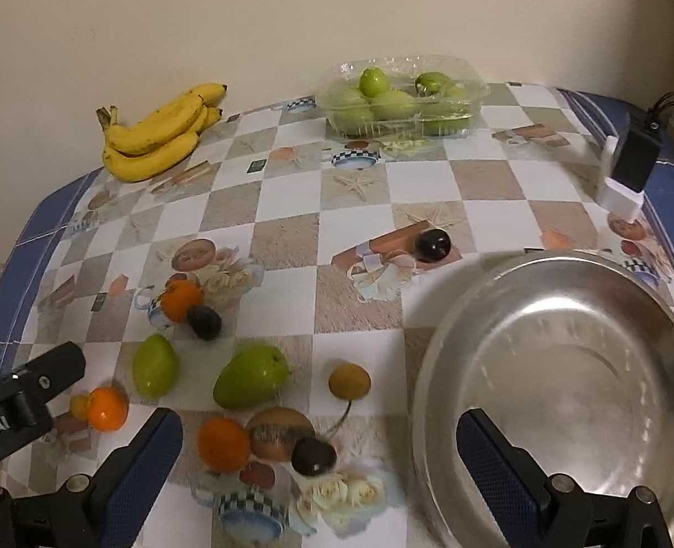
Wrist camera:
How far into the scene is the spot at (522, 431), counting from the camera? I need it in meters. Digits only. 0.181
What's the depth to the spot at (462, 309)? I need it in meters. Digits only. 0.206
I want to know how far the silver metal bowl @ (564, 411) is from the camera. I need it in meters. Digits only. 0.181
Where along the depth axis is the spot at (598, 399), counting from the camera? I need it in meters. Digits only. 0.178
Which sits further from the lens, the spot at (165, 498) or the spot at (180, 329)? spot at (180, 329)
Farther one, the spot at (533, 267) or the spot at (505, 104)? spot at (505, 104)
